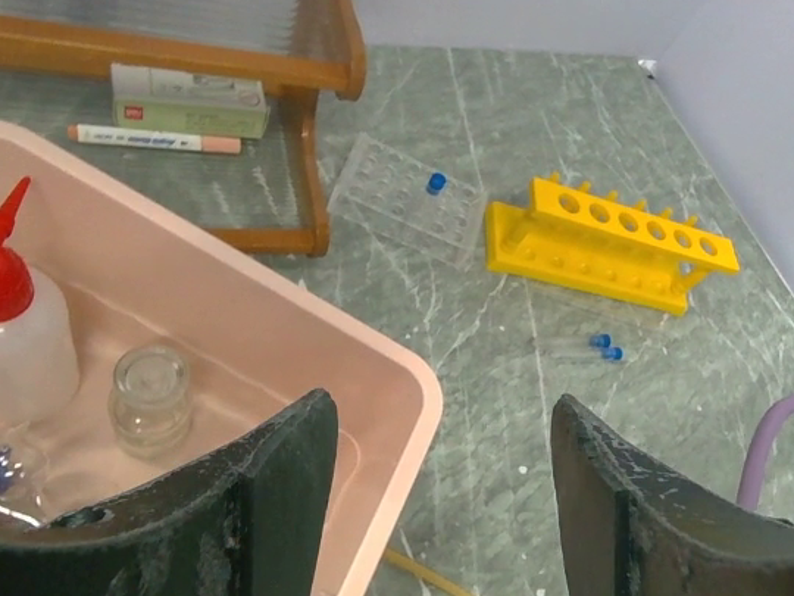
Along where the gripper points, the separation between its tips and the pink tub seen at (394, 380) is 0.124 m.
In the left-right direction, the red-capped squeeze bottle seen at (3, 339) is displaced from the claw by 0.225 m to the left.
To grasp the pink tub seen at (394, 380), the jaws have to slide left.
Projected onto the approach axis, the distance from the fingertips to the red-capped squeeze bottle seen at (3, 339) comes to 0.108 m.
